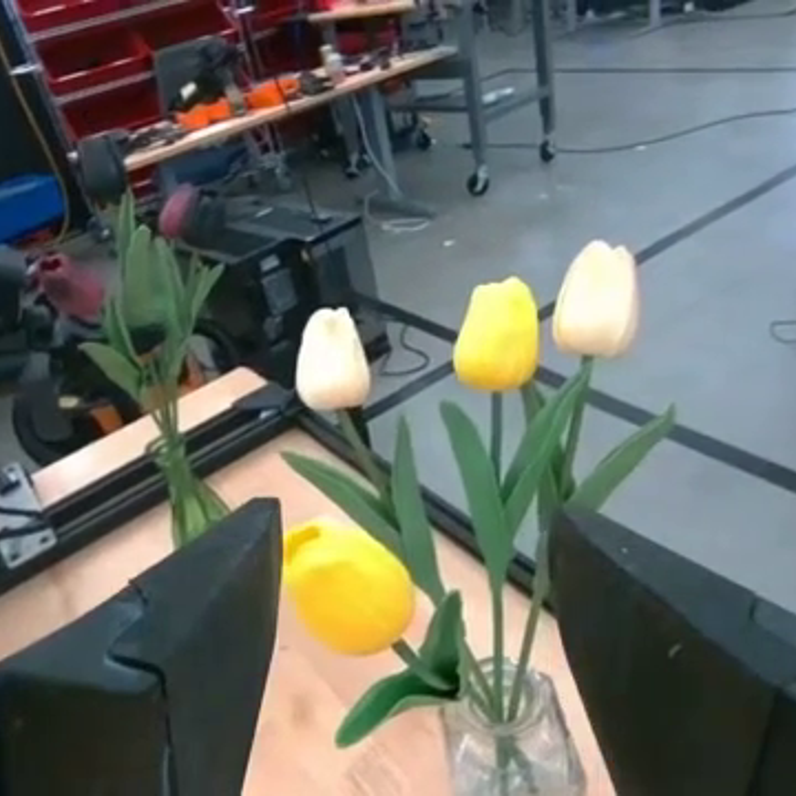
The picture puts the long leaf @ (357, 500) at a depth of 12.9 inches.
My fingers reach the tulip @ (346, 578) once I move 0.5 inches to the left, 2.3 inches down and 2.8 inches forward.
The broad green leaf @ (421, 553) sits 9.0 inches from the gripper's fingertips.
The TCP must translate sideways to align with the long leaf @ (357, 500), by 0.4 inches to the left.
